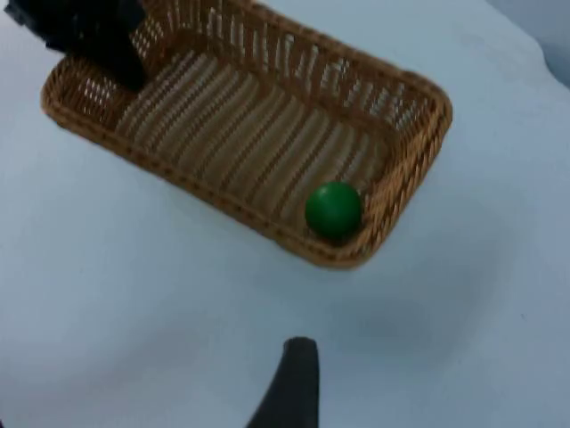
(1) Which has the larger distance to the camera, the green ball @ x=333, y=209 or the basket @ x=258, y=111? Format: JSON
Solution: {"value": "basket"}
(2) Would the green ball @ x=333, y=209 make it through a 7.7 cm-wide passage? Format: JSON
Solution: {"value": true}
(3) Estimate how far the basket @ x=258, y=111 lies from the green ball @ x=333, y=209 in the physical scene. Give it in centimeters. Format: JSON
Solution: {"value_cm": 16.7}
